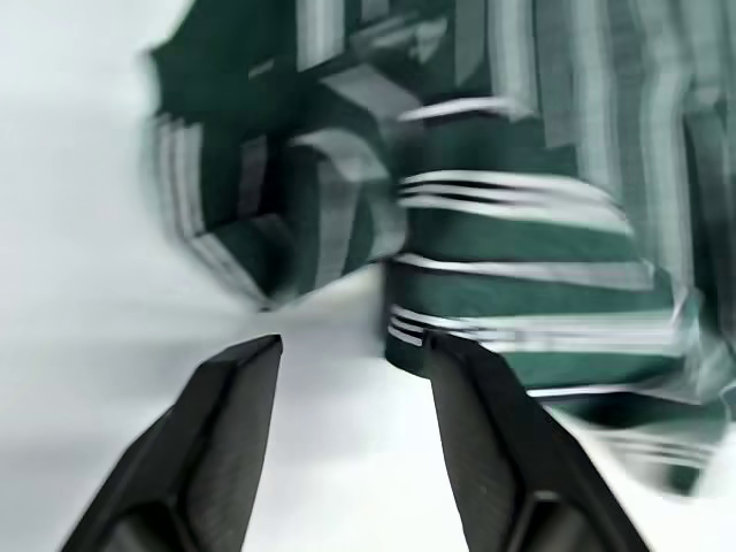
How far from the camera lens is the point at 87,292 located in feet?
0.310

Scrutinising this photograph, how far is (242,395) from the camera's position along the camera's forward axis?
2.77 inches

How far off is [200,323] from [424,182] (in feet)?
0.259

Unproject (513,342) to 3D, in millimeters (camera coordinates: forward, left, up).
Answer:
(121, -50, -16)

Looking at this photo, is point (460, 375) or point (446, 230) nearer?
point (460, 375)

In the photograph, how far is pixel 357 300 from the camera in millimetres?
115

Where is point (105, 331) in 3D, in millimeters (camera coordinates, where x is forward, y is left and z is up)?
(96, 72, -10)

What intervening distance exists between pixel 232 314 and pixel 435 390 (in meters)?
0.061

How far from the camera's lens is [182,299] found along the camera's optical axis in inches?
3.90

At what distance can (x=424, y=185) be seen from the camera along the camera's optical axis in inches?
4.28

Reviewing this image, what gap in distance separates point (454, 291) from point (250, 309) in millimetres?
63

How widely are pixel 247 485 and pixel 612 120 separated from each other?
0.564 feet

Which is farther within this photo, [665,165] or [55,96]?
[665,165]

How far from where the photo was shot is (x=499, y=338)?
4.67 inches

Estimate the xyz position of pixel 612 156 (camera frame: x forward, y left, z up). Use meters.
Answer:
(0.136, -0.095, 0.054)

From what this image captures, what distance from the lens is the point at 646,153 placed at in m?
0.140

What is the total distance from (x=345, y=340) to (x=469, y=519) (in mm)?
59

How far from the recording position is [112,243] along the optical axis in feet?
0.313

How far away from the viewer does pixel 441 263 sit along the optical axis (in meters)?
0.110

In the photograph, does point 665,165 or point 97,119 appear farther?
point 665,165

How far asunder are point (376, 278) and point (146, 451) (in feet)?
0.256
